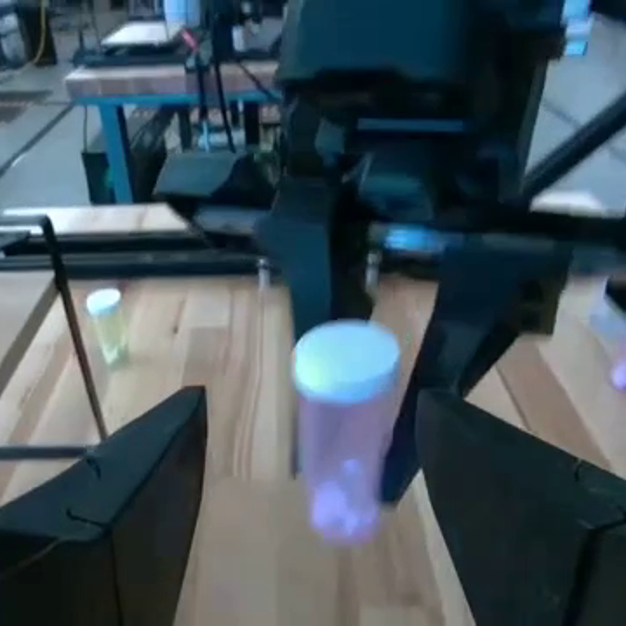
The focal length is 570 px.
> Along the gripper's pointing direction, would the pink bottle at (x=339, y=400) lie beyond a 0.04 meters advance?
[1] No
[2] Yes
1
> Is the pointing axis of your fingers within 0.026 meters of the pink bottle at (x=339, y=400)?
[1] No
[2] Yes
2
